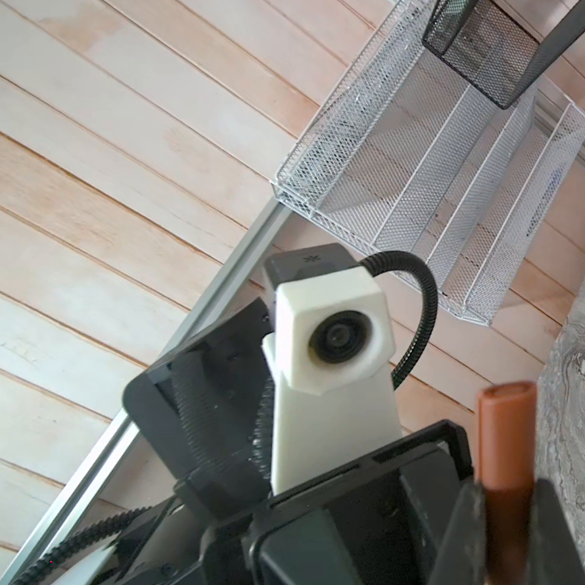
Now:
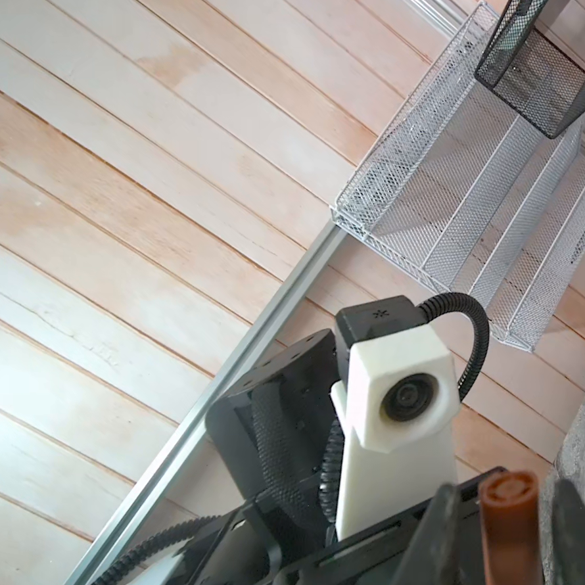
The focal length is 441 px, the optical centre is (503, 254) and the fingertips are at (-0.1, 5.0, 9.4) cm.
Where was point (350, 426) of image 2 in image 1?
[279, 372]
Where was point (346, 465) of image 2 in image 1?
[277, 415]
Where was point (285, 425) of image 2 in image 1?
[211, 394]
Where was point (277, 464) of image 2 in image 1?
[205, 434]
